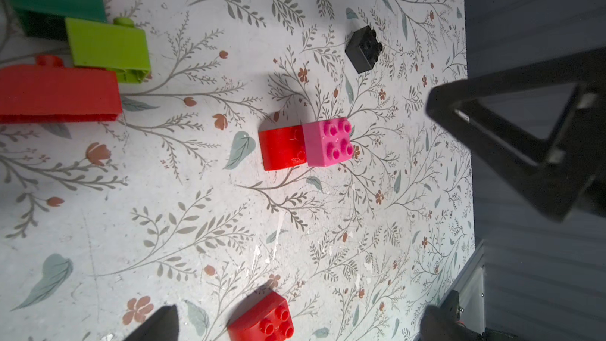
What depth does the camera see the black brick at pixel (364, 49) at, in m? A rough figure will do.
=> 0.27 m
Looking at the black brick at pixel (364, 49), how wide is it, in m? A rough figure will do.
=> 0.04 m
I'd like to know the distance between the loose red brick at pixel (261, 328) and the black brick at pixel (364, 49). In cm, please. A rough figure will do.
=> 27 cm
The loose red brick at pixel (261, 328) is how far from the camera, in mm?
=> 198 mm
